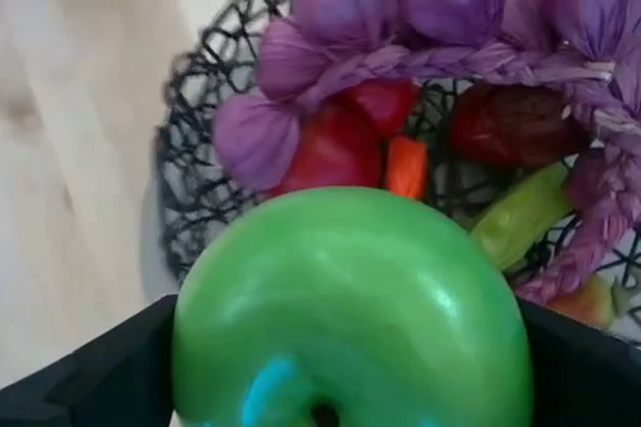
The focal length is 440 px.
Operator: In this picture, the orange carrot is left of the gripper or right?
Robot: Right.
Operator: How far away from the viewer does the green apple sit?
Robot: ~2.9 inches.
Operator: How far ahead along the tool axis is the orange carrot from the TCP?
Robot: ~6.7 inches.
